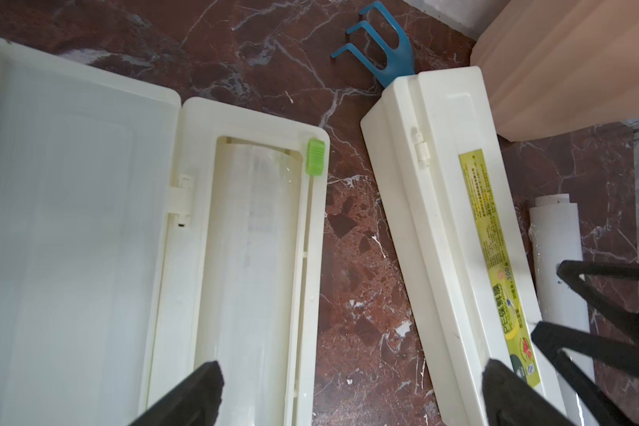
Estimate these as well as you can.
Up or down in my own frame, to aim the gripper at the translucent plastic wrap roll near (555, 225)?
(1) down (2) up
(1) down
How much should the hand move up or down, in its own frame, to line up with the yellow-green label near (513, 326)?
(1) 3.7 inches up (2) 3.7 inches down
(2) 3.7 inches down
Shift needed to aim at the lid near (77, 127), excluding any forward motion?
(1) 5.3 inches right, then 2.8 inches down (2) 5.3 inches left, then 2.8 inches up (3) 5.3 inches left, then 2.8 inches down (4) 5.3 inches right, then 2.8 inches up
(2) 5.3 inches left, then 2.8 inches up
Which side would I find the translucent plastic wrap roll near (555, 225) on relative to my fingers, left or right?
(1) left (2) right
(2) right
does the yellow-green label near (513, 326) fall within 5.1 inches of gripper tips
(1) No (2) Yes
(1) No
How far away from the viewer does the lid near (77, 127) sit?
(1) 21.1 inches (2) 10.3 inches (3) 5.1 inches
(3) 5.1 inches
